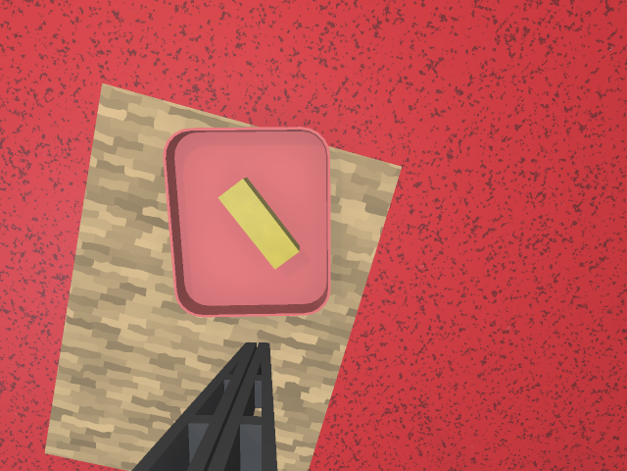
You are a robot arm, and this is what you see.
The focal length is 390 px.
Depth reading at the point at x=283, y=295, in m?
0.40
Work out how far the point at x=121, y=281 is from the camera's viewpoint. Use m.
0.40
Looking at this photo, what's the depth of the point at x=324, y=298, in m?
0.38
how far away is the block seen at x=260, y=223 from the camera in this shot
Use m.
0.36
how far is it the point at x=382, y=426 to the point at x=524, y=237
Use m.
0.25
